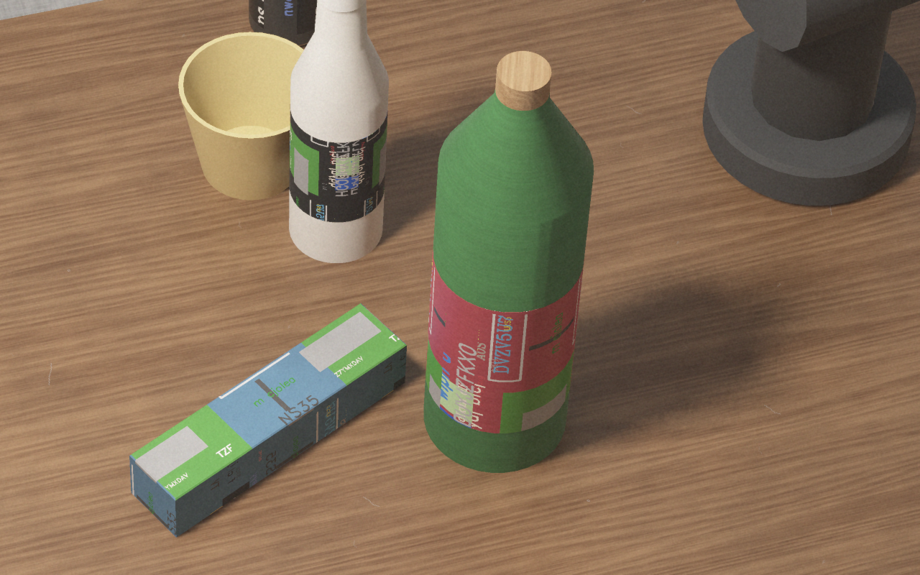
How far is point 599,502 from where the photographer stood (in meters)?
2.162

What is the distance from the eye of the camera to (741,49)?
2357 mm

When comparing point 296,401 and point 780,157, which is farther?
point 780,157

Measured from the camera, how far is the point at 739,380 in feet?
7.301

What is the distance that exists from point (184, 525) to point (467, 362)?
0.197 metres

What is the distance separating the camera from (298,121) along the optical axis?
2186 mm

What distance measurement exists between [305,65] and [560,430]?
270 mm

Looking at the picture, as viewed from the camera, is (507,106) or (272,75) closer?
(507,106)

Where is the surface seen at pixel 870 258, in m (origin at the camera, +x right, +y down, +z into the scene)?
(0.263, -0.019, 2.293)

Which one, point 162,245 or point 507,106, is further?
point 162,245

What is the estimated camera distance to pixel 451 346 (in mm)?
2098

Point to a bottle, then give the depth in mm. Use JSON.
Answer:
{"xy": [507, 274], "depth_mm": 2026}

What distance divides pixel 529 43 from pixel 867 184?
25.3 centimetres

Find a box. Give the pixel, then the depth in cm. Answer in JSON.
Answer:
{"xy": [267, 420], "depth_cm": 214.1}

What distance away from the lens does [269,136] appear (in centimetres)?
223.7

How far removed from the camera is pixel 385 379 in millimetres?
2191

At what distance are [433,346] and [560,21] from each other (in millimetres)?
372

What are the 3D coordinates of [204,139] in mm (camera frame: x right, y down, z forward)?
(-161, -94, 2256)

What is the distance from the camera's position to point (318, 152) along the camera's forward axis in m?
2.193
